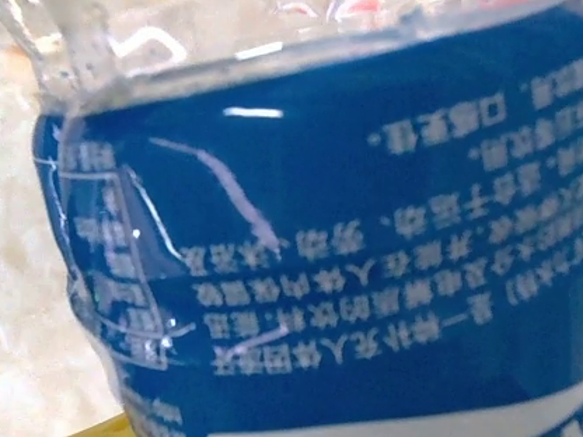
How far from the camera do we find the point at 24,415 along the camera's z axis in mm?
345

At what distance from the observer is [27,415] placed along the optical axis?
34.4 cm

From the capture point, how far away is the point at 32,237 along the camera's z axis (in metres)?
0.36

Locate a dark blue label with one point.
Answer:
(355, 334)

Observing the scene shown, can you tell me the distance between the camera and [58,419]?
1.102 feet

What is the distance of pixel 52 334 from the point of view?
34.7 centimetres
